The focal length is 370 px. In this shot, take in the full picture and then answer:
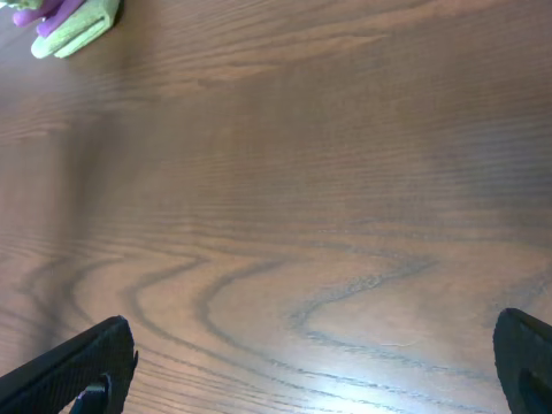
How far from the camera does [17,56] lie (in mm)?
711

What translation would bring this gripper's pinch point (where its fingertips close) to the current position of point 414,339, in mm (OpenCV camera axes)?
(80, 49, 133)

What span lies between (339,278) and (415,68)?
16.5cm

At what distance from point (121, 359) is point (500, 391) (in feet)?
0.67

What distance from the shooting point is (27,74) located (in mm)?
667

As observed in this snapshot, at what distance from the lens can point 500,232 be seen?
214 mm

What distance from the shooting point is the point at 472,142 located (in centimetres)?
23.5

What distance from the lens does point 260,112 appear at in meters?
0.35

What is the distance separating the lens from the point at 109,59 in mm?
523

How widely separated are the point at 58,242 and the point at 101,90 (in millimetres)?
205

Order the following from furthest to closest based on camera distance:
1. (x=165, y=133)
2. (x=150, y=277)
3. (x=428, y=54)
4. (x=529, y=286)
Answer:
(x=165, y=133) > (x=150, y=277) > (x=428, y=54) > (x=529, y=286)

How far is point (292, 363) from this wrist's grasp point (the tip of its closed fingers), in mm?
193

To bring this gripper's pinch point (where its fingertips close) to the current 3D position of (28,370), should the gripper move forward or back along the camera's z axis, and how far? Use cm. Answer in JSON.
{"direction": "back", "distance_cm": 2.4}

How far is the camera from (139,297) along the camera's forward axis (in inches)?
14.81

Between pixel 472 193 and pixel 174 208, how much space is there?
27.1cm

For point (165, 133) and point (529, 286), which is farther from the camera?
point (165, 133)

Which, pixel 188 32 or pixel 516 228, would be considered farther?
pixel 188 32

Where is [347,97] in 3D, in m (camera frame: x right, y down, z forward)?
(0.059, -0.088, 0.296)

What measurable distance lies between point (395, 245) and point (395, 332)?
5.7 centimetres

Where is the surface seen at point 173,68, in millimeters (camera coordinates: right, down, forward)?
(-117, -159, 437)

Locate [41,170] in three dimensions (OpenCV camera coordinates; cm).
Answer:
(-32.8, -5.1, 55.0)

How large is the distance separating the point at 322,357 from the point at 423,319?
76 mm

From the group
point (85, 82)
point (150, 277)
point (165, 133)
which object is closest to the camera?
point (150, 277)

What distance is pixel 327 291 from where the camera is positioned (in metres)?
0.27

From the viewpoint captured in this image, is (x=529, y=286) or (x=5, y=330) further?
(x=5, y=330)

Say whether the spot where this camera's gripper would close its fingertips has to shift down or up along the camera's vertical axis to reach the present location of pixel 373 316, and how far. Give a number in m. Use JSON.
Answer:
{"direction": "down", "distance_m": 0.039}

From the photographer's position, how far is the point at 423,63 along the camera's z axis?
0.874 ft
